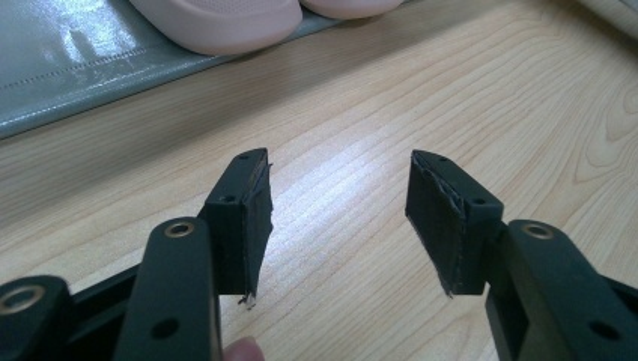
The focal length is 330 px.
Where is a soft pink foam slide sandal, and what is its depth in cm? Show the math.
Pixel: (215, 26)
Opposite edges: (157, 27), (295, 27)
Size in the image = 295 - 157 = 138 px
Real size ~ 8.0 cm
Distance from the camera = focal length * real size / size in the image = 330 * 8.0 / 138 = 19.1 cm
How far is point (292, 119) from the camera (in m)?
0.198
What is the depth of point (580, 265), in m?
0.061
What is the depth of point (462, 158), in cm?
21.4
